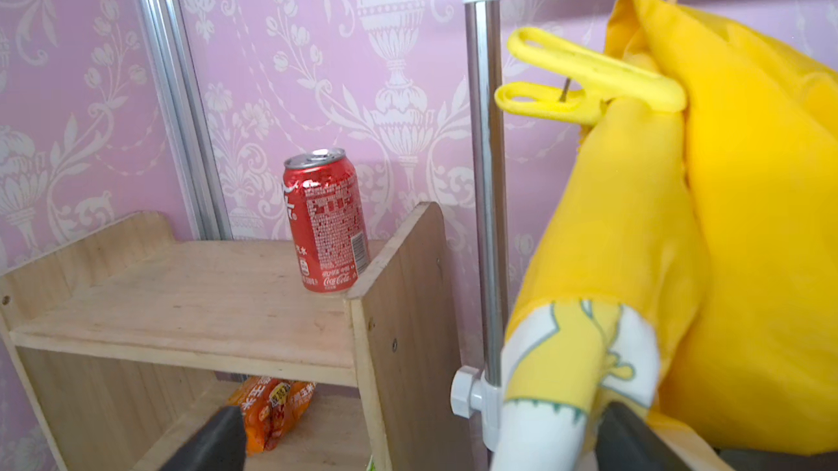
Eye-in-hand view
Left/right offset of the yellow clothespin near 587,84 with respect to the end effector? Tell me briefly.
0.057 meters to the right or so.
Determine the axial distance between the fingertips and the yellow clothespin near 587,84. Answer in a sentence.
It's 0.085 meters.
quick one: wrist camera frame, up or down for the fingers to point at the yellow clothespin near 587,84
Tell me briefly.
Up, as the camera sees it.
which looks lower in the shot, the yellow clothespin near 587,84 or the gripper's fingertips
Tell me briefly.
In the shot, the gripper's fingertips appear lower than the yellow clothespin near 587,84.
